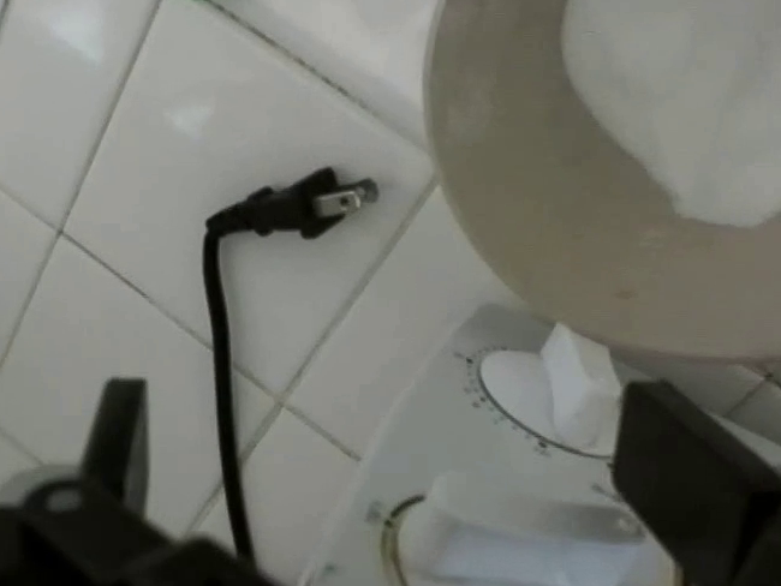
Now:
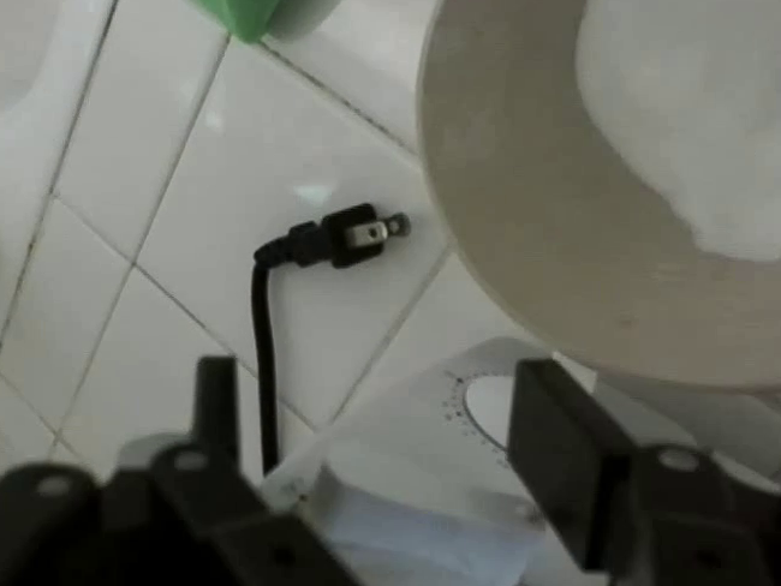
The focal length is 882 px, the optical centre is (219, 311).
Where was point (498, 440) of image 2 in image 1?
[537, 431]
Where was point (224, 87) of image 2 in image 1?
[158, 41]
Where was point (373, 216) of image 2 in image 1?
[335, 182]
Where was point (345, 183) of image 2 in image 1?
[301, 145]
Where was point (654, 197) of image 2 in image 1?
[632, 162]
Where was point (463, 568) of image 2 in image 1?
[567, 584]
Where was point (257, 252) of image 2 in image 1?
[209, 220]
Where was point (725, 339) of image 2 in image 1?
[724, 307]
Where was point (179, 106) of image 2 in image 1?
[108, 62]
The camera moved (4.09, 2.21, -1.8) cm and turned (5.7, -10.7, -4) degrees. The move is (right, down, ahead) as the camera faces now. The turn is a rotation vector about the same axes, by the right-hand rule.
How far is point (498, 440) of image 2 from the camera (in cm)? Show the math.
In image 1: (537, 431)
Lens distortion: small
Without the rotation = (537, 431) rotated by (-5.7, 10.7, 4) degrees = (735, 568)
Shift in x = 735 − 498 = 237 px
Pixels from centre = 735 − 219 = 516 px
Depth = (focal length × move right − pixels from centre × move ahead) / shift = (882 × 4.09 − 516 × (-1.8)) / 237 = (3607.38 − (-928.8)) / 237 = 4536.18 / 237 = 19.1 cm
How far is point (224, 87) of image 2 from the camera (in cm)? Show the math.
In image 1: (158, 41)
Lens distortion: small
Without the rotation = (158, 41) rotated by (-5.7, 10.7, 4) degrees = (338, 135)
Shift in x = 338 − 224 = 114 px
Pixels from centre = 338 − 219 = 119 px
Depth = (focal length × move right − pixels from centre × move ahead) / shift = (882 × 4.09 − 119 × (-1.8)) / 114 = (3607.38 − (-214.2)) / 114 = 3821.58 / 114 = 33.5 cm
